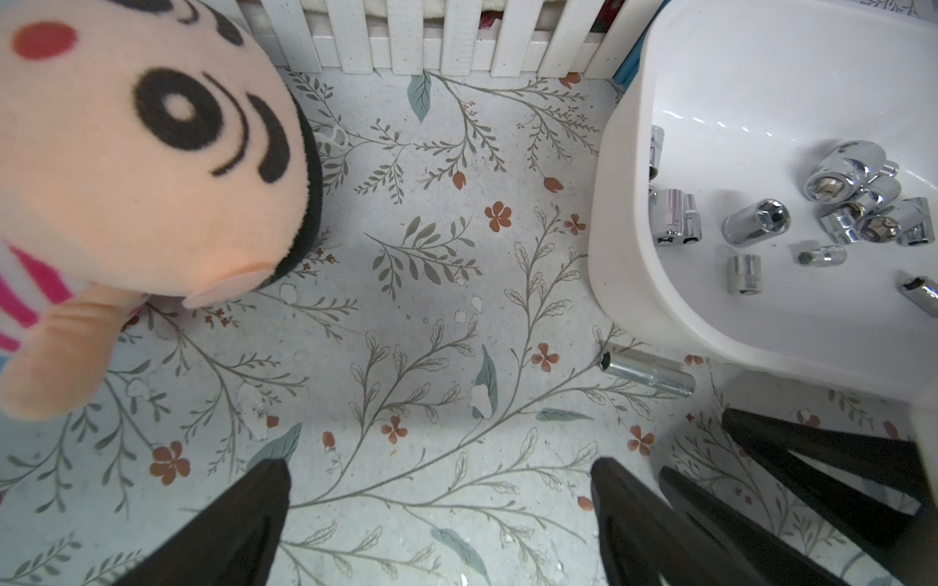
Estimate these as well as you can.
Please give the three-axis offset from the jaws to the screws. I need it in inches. right 6.6 inches, up 1.5 inches and forward 4.4 inches
